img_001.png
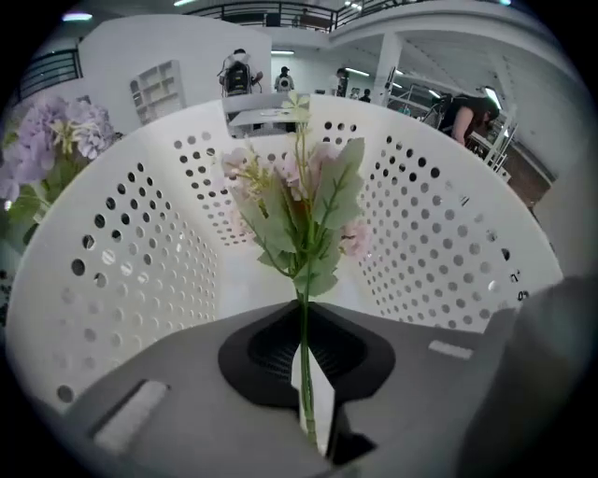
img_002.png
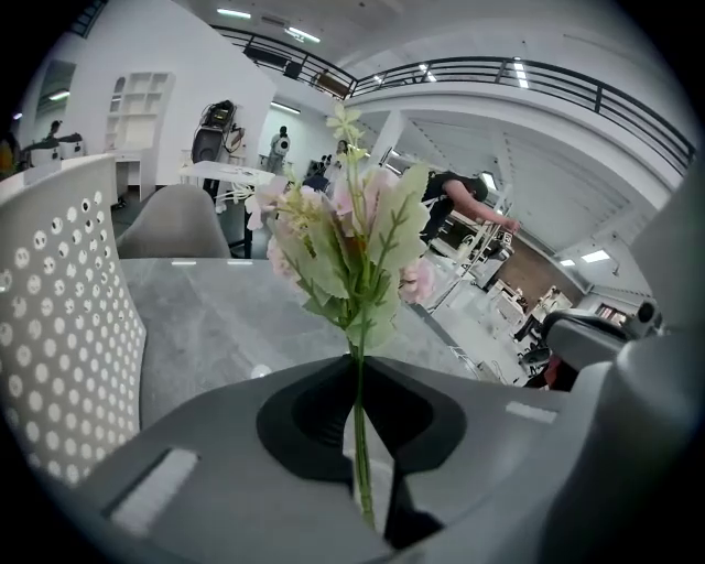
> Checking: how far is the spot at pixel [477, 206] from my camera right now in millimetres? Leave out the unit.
793
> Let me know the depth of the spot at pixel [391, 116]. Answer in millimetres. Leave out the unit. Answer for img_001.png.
110
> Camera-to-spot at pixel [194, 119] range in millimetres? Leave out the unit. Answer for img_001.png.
91
